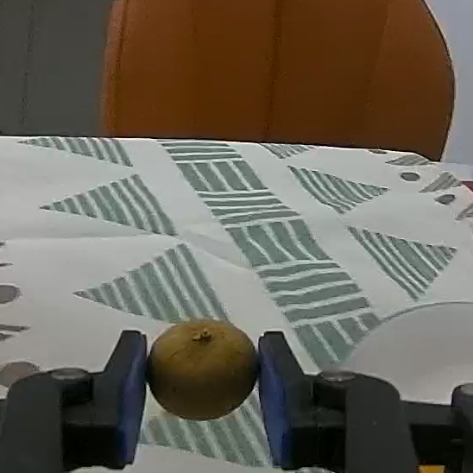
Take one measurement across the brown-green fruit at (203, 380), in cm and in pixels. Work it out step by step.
Actual size ≈ 2.2 cm
Opposite edges: (203, 319), (203, 420)
Apparent size = 420 - 319 = 101 px
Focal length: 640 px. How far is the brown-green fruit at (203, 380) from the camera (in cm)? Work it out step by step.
Distance = focal length × actual size / apparent size = 640 × 2.2 / 101 = 13.9 cm
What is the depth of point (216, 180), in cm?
43.1
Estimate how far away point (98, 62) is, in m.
1.650
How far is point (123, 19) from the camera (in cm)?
59.2
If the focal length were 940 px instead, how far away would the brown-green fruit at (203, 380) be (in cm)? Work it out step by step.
Distance = focal length × actual size / apparent size = 940 × 2.2 / 101 = 20.5 cm
